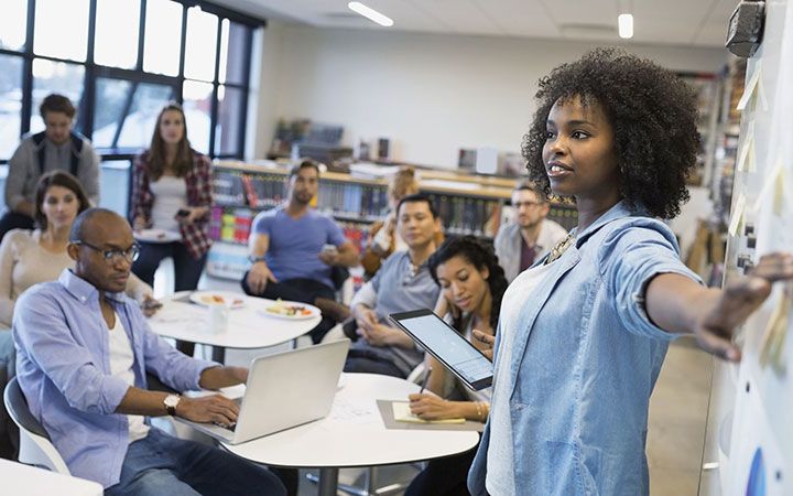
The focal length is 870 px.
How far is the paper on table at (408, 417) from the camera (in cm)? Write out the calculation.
Opposite edges: (392, 414), (465, 419)
Physical size ~ 22.8 cm
Size in pixels = sqrt((465 - 392)**2 + (419 - 414)**2) = 73 px
Depth = focal length * physical size / size in pixels = 870 * 22.8 / 73 = 271.7 cm
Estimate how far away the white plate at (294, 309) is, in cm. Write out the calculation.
Opposite edges: (262, 307), (320, 315)
Physical size ~ 27.7 cm
Size in pixels = sqrt((320 - 262)**2 + (315 - 307)**2) = 59 px
Depth = focal length * physical size / size in pixels = 870 * 27.7 / 59 = 408.5 cm
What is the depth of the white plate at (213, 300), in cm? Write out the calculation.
Opposite edges: (189, 298), (244, 302)
Physical size ~ 27.1 cm
Size in pixels = sqrt((244 - 189)**2 + (302 - 298)**2) = 55 px
Depth = focal length * physical size / size in pixels = 870 * 27.1 / 55 = 428.7 cm
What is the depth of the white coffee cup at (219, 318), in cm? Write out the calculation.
Opposite edges: (218, 303), (218, 334)
Physical size ~ 13.1 cm
Size in pixels = 334 - 303 = 31 px
Depth = focal length * physical size / size in pixels = 870 * 13.1 / 31 = 367.6 cm
